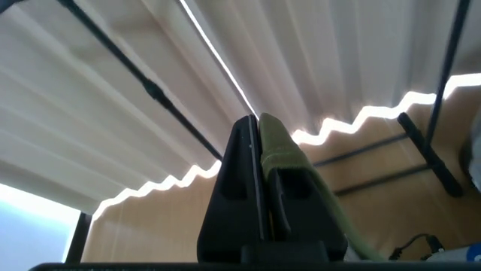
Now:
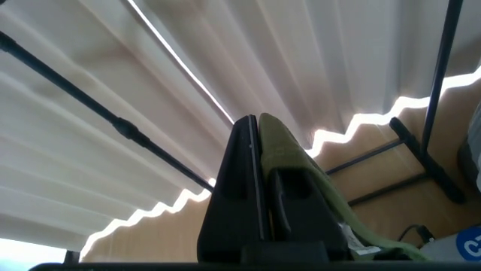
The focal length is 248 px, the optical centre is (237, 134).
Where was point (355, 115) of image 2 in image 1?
[364, 107]
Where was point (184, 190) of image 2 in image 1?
[193, 165]
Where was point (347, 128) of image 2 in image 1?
[355, 119]
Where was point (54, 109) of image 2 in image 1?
[86, 72]
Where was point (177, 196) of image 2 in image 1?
[186, 171]
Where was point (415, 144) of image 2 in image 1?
[420, 138]
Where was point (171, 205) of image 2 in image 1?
[180, 179]
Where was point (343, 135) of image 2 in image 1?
[350, 126]
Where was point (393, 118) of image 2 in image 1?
[401, 113]
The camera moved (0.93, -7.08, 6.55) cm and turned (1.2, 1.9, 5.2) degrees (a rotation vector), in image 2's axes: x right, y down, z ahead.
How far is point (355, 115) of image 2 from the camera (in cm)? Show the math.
In image 1: (364, 107)
Lens distortion: small
Without the rotation = (364, 107) rotated by (-1.2, -1.9, -5.2) degrees = (351, 102)
Parallax in y = 102 - 115 = -13 px
Pixels from centre = 102 - 134 = -32 px
Depth = (focal length · move down - pixels from centre · move ahead) / parallax = (248 · (-7.08) - (-32) · 6.55) / (-13) = (-1755.84 - (-209.6)) / (-13) = -1546.24 / (-13) = 118.9 cm
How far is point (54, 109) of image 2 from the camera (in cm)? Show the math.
In image 1: (86, 72)
Lens distortion: small
Without the rotation = (86, 72) rotated by (-1.2, -1.9, -5.2) degrees = (70, 91)
Parallax in y = 91 - 109 = -18 px
Pixels from centre = 91 - 134 = -43 px
Depth = (focal length · move down - pixels from centre · move ahead) / parallax = (248 · (-7.08) - (-43) · 6.55) / (-18) = (-1755.84 - (-281.65)) / (-18) = -1474.19 / (-18) = 81.9 cm
